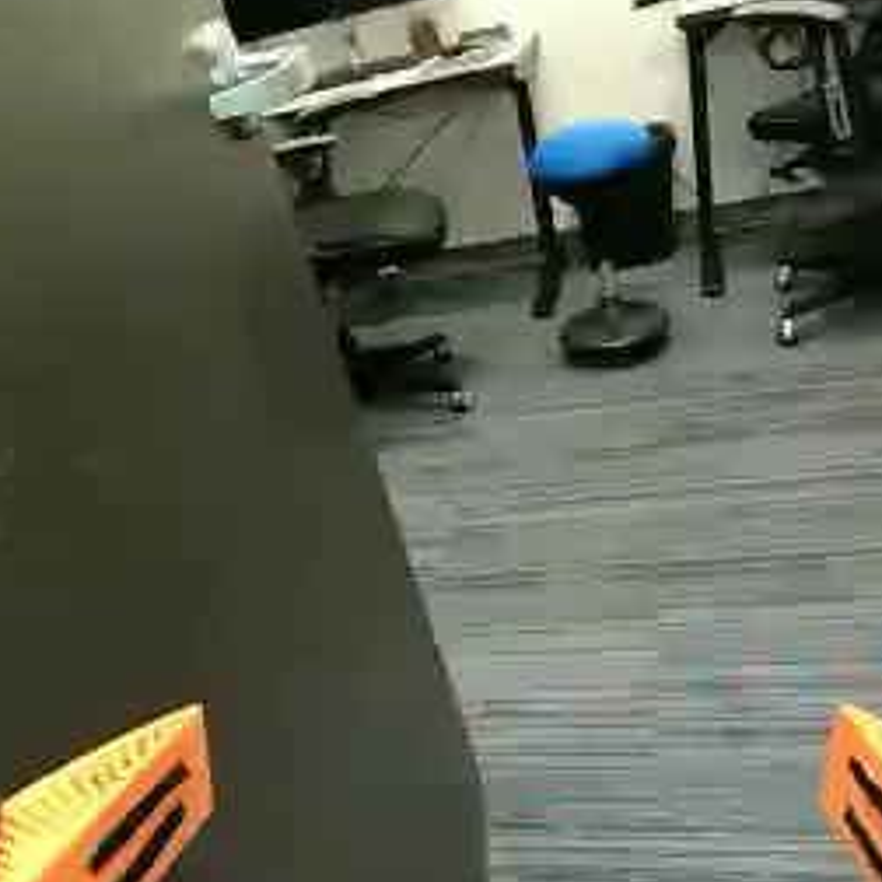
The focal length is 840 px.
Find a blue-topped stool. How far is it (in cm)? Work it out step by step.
Position in the image: (607, 169)
Edge pixels: (602, 120), (602, 365)
Span in the image = 365 - 120 = 245 px
Real span: about 59.9 cm
Depth = focal length * real span / span in the image = 840 * 59.9 / 245 = 205.4 cm
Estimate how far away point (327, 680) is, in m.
0.616
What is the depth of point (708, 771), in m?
1.217
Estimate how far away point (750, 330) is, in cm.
231.1
